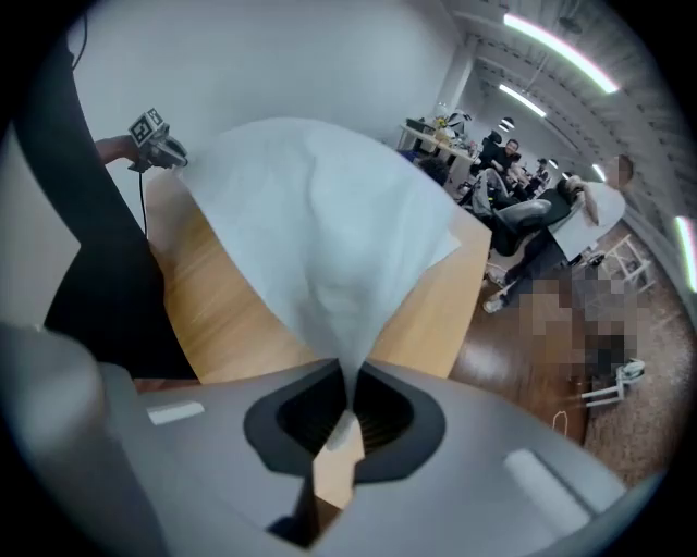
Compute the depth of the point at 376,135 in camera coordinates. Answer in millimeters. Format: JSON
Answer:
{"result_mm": 1894}
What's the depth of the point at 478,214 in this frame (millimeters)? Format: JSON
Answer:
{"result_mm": 1115}
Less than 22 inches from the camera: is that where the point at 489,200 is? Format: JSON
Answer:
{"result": false}
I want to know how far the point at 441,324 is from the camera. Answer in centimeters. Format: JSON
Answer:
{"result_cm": 28}
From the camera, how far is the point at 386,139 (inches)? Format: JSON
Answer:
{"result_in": 83}
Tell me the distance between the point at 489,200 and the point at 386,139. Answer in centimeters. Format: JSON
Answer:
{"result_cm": 195}
